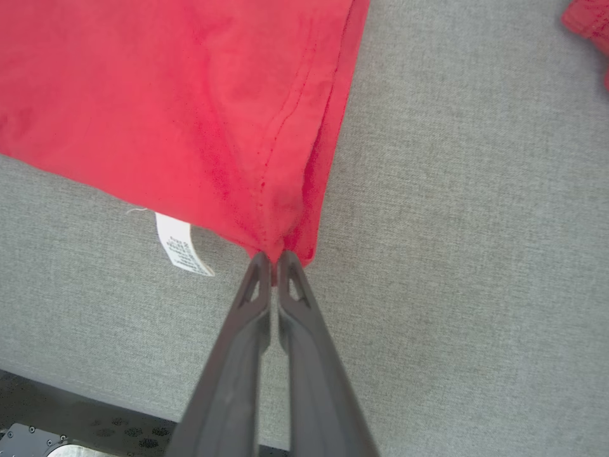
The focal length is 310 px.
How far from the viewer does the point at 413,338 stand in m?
0.154

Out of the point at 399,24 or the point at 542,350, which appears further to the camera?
the point at 399,24

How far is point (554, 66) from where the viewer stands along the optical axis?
17.1cm

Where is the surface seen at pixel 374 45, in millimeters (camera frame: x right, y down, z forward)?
(37, -98, 172)

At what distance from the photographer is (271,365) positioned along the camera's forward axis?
0.506 feet

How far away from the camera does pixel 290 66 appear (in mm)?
164

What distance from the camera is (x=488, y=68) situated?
0.170 m

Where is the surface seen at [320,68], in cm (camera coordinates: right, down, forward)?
(0.8, -8.3, 16.5)

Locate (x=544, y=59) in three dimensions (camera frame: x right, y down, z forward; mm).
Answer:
(128, -90, 172)

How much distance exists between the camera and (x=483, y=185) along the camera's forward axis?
161 mm

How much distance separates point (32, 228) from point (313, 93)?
0.573 feet

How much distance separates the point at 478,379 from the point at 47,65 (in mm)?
289

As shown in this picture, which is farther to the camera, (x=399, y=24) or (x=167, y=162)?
(x=399, y=24)

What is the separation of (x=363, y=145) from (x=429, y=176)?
37 mm

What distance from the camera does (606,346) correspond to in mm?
152

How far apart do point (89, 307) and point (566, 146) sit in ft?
0.882

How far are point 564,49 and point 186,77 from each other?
0.671ft

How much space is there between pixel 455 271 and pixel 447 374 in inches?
2.06

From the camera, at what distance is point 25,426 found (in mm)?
151

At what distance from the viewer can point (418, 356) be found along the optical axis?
0.503 feet
